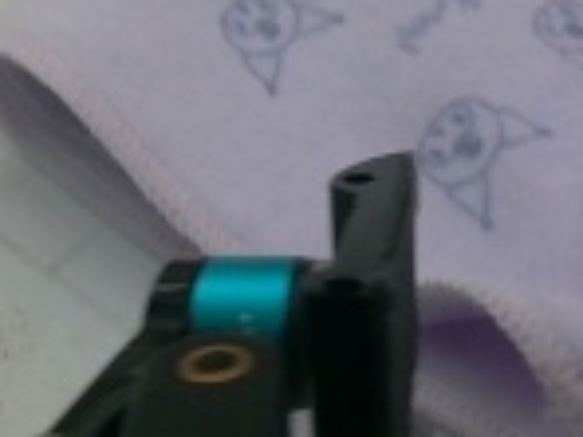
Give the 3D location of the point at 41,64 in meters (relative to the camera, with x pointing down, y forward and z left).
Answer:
(-0.031, 0.184, 0.049)

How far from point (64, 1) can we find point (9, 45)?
0.018m

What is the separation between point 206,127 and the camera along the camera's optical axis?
189mm

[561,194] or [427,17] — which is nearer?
[561,194]

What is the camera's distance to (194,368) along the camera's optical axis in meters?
0.072

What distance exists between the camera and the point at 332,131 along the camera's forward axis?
193 mm

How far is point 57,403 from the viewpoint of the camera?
17.6 centimetres

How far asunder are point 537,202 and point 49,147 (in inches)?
4.30

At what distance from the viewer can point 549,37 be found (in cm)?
21.3

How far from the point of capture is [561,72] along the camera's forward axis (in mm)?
207

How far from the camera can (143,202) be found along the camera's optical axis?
19.2 centimetres

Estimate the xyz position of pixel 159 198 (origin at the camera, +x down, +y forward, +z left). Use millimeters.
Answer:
(-4, 174, 24)

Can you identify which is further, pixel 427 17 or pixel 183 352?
pixel 427 17

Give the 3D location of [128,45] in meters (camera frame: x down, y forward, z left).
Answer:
(-0.038, 0.194, 0.034)

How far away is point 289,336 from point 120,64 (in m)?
0.124

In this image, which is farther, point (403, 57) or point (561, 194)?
point (403, 57)

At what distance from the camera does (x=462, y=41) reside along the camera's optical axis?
0.693ft

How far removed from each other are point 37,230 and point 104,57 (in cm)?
4.1

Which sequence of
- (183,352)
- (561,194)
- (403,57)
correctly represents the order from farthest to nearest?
(403,57) → (561,194) → (183,352)

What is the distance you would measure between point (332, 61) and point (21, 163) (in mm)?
75

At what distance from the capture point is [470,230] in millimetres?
182

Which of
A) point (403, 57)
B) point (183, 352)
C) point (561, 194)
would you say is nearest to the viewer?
point (183, 352)

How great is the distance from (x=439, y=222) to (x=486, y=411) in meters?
0.051
